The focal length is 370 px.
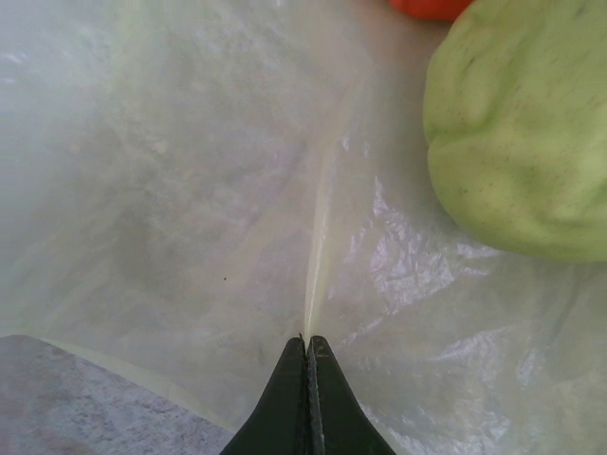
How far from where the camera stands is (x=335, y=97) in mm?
118

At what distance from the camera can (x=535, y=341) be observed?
0.100 metres

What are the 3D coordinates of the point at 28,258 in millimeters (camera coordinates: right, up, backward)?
(-86, -9, -116)

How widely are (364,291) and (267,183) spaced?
0.142ft

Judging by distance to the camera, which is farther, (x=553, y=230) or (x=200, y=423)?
(x=200, y=423)

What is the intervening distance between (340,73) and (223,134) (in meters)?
0.042

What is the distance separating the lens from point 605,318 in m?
0.100

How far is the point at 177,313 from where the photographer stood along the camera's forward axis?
0.109m

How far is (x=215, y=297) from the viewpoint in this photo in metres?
0.109

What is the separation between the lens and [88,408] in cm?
10.6

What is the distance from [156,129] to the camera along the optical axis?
4.75 inches

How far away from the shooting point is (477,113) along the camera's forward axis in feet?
0.273

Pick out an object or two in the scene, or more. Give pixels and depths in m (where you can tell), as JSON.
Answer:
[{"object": "yellow-green pear", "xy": [531, 133], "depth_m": 0.074}, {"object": "bag film", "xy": [190, 190]}, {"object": "orange-red fruit", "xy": [432, 6]}]

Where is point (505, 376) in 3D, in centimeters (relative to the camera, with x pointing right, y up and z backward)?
(5.5, -4.0, -9.9)

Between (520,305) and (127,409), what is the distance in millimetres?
114

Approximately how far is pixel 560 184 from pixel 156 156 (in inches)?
4.28

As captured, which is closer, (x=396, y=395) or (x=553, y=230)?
(x=553, y=230)

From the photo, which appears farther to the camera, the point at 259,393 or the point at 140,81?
the point at 140,81
